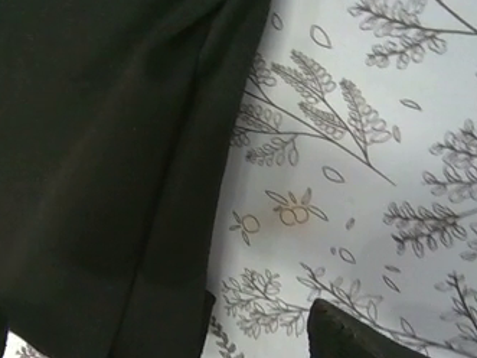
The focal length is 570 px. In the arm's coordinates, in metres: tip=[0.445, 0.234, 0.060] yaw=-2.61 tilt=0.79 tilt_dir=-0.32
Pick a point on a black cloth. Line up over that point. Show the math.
Black cloth: pixel (18, 61)
Where the gripper would land: (231, 262)
Error right in the image ≈ -0.067 m
Error up in the image ≈ 0.061 m
Image right, in the arm's axes = (cos(yaw), sin(yaw)) = (cos(-2.61), sin(-2.61)) = (-0.862, -0.507)
Image up, in the arm's axes = (-sin(yaw), cos(yaw)) = (0.507, -0.862)
Move = error right × image right + error up × image up = -0.067 × (-0.862, -0.507) + 0.061 × (0.507, -0.862) = (0.089, -0.019) m
Target = tip + move = (0.445, 0.234) + (0.089, -0.019) = (0.534, 0.215) m
Length of the move = √(0.089² + (-0.019)²) = 0.091 m
Already lined up (within 0.02 m)? 0.091 ≥ 0.02, so no
